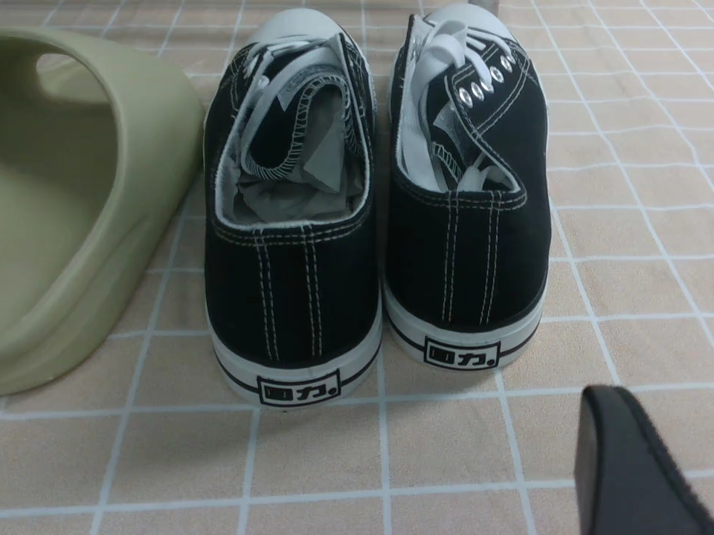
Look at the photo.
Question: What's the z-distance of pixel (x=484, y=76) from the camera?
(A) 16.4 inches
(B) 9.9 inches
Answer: (B)

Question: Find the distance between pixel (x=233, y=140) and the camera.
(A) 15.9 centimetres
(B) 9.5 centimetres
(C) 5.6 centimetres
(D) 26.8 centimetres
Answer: (D)

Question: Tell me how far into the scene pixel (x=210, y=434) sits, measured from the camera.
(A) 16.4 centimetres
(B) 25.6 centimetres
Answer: (B)

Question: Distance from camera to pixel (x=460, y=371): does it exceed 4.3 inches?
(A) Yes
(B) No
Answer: (A)

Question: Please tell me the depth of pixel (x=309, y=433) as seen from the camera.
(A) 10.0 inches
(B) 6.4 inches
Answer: (A)

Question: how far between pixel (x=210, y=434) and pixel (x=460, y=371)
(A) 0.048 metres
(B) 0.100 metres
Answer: (B)

